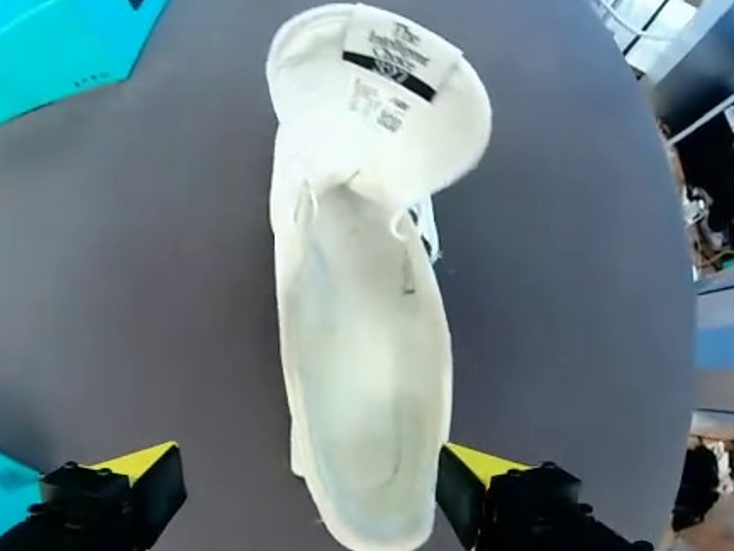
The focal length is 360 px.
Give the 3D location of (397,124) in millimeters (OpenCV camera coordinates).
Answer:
(14, -61, 135)

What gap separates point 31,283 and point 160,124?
195 mm

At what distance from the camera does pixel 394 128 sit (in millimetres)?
138

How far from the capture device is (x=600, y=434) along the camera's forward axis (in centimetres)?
24.4

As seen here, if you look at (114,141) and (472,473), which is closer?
(472,473)

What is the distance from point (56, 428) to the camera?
20.0 cm

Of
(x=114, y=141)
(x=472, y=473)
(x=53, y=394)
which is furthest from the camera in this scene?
(x=114, y=141)

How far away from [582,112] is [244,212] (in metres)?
0.365

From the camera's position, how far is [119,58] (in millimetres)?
256

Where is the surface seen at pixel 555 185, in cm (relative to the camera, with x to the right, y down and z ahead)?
(17.3, -8.4, 28.8)

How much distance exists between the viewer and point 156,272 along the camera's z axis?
0.239 m

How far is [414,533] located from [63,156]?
0.424m

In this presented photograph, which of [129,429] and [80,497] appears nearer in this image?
[80,497]

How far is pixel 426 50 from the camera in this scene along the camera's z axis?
96 mm

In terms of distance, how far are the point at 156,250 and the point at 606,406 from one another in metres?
0.398

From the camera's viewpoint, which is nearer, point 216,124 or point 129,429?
point 129,429

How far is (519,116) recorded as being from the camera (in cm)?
30.1

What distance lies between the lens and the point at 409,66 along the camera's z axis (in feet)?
0.348

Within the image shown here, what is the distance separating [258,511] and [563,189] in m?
0.367

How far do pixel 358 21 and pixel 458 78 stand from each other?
0.119 ft

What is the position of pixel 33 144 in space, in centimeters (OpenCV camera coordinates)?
(-36.7, -16.8, 25.5)

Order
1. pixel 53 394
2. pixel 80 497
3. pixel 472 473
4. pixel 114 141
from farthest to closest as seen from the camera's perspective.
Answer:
pixel 114 141 > pixel 53 394 > pixel 472 473 > pixel 80 497

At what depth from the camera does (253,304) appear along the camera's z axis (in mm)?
241
